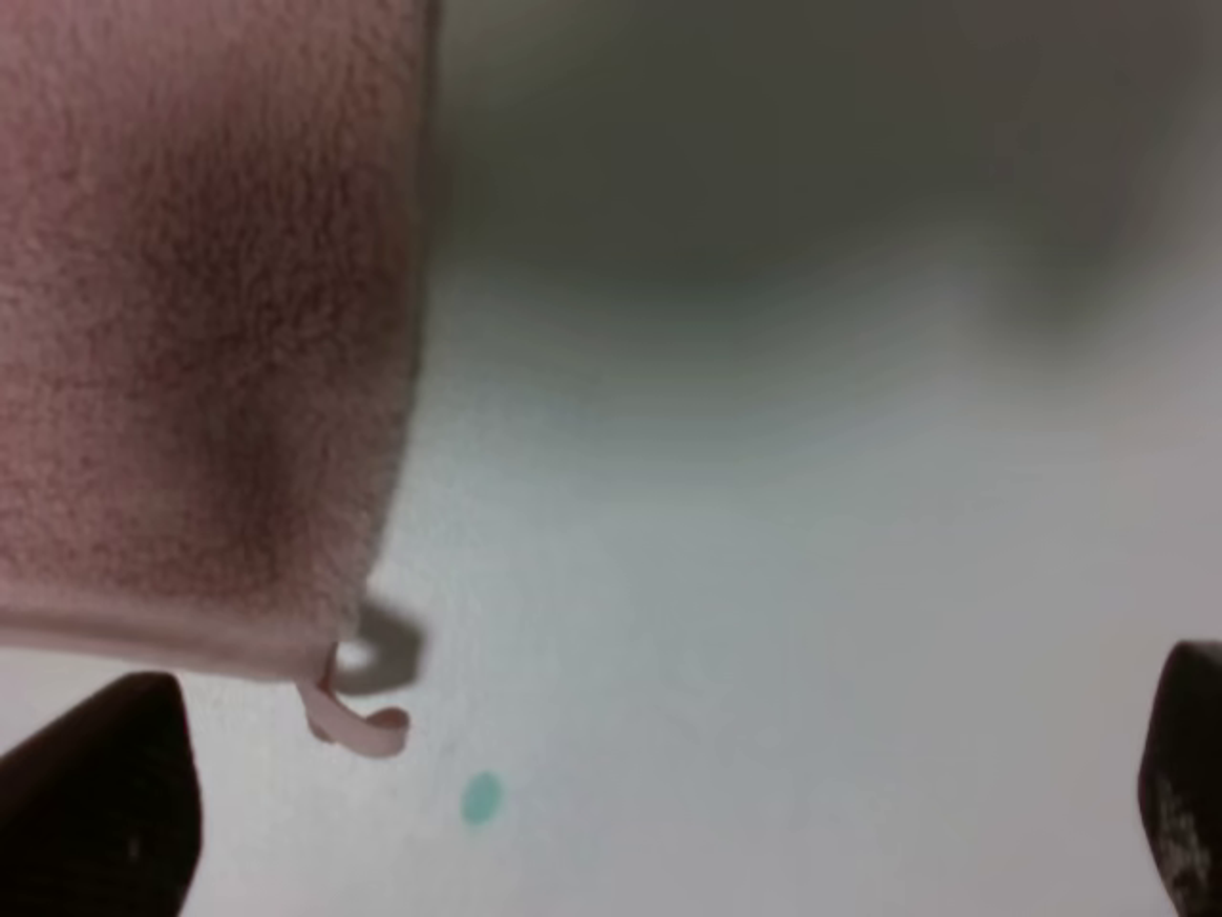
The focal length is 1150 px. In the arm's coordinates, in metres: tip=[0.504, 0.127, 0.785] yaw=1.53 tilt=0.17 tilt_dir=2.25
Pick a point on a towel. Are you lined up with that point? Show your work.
Towel: pixel (210, 157)
Where the gripper would land: (593, 561)
Gap right in the image ~ -0.048 m
Gap up in the image ~ 0.060 m
Image right, in the arm's axes = (cos(yaw), sin(yaw)) = (cos(1.53), sin(1.53)) = (0.041, 0.999)
Image up, in the arm's axes = (-sin(yaw), cos(yaw)) = (-0.999, 0.041)
Move = gap right * image right + gap up * image up = -0.048 * (0.041, 0.999) + 0.060 * (-0.999, 0.041) = (-0.062, -0.045) m
Target = tip + move = (0.504, 0.127) + (-0.062, -0.045) = (0.442, 0.082) m
Length of the move = sqrt((-0.062)**2 + (-0.045)**2) = 0.077 m
Lined up (within 0.02 m)? 0.077 >= 0.02, so no
